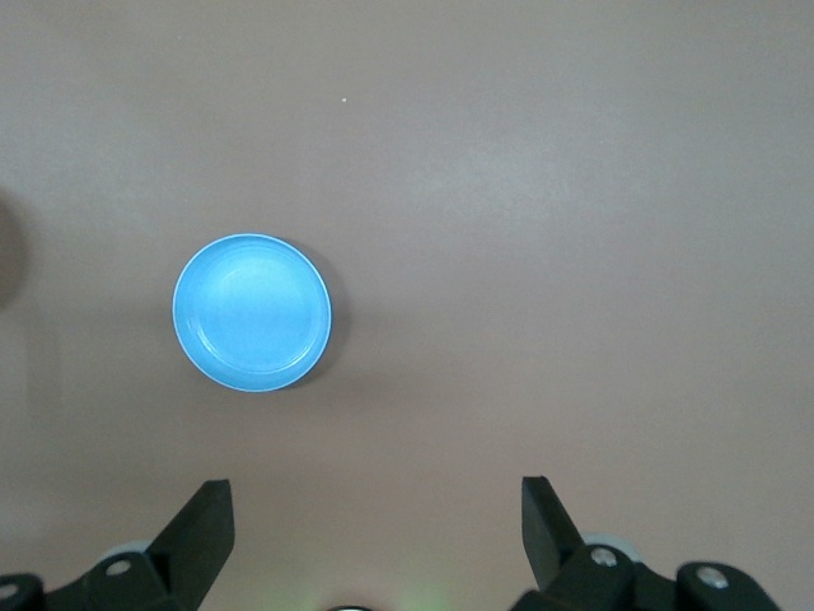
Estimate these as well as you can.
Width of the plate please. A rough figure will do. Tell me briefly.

19 centimetres

